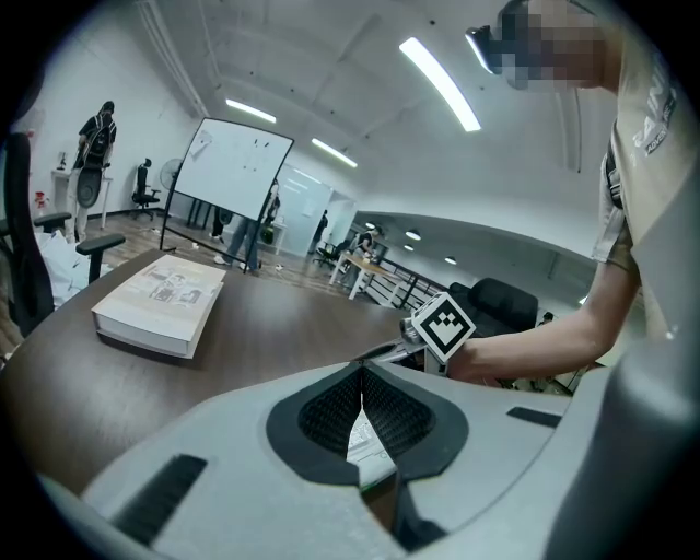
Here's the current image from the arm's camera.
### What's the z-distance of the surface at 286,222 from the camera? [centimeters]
439.0 centimeters

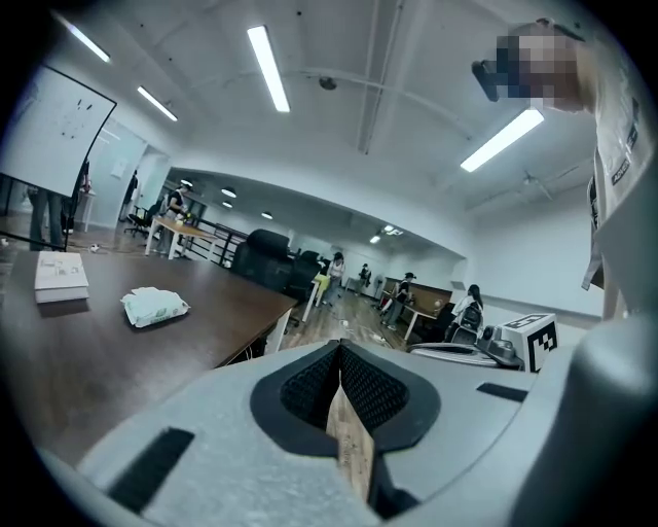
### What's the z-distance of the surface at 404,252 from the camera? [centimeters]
482.7 centimeters

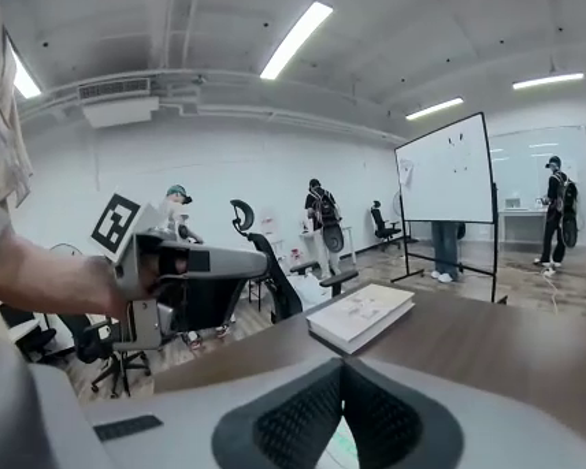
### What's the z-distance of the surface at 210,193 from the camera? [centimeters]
334.9 centimeters

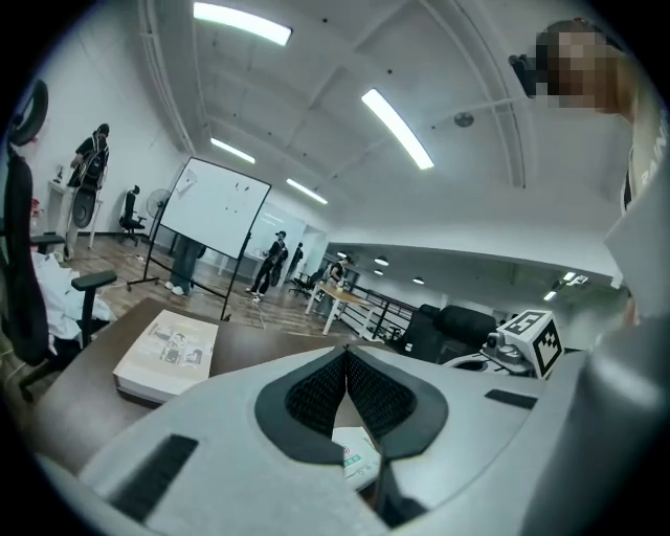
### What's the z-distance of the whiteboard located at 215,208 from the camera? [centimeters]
143.3 centimeters

